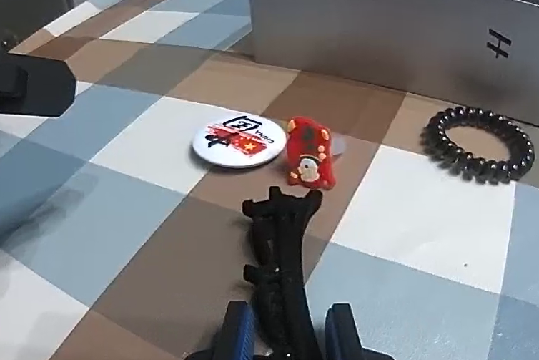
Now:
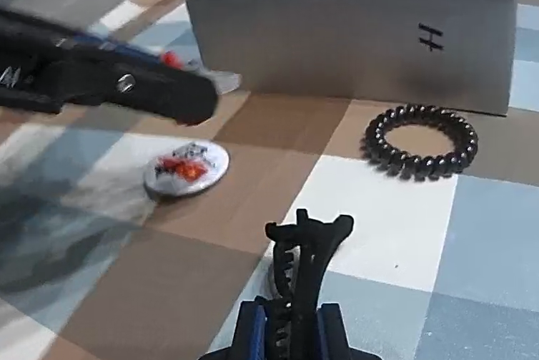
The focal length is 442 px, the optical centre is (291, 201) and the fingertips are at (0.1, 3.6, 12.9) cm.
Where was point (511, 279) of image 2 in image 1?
out of view
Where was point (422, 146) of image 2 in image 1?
[483, 149]
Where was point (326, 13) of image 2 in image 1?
[392, 2]
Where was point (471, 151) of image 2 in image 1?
[529, 160]
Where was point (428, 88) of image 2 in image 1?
[485, 93]
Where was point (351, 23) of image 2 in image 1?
[421, 17]
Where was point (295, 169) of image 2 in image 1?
[355, 156]
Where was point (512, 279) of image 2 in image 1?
out of view
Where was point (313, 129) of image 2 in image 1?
[369, 117]
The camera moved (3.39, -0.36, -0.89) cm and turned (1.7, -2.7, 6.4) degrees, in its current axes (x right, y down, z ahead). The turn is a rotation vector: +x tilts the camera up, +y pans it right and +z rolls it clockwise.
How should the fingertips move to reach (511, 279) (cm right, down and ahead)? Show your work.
Same point in image 1: out of view, so can't triangulate
Depth by eye ~ 13.9 cm
Right of the camera ~ 7.7 cm
Down from the camera ~ 2.7 cm
From the fingertips = (right, down, depth) - fingertips = (7.7, 2.7, 13.9) - (0.1, 3.6, 12.9) = (7.6, -0.9, 1.0) cm
Between the fingers? no
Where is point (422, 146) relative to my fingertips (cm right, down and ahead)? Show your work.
Same point in image 1: (483, 149)
Lens distortion: too large to triangulate
Depth by eye ~ 20.0 cm
Right of the camera ~ 6.2 cm
Down from the camera ~ -2.6 cm
From the fingertips = (right, down, depth) - fingertips = (6.2, -2.6, 20.0) - (0.1, 3.6, 12.9) = (6.1, -6.2, 7.1) cm
Between the fingers? no
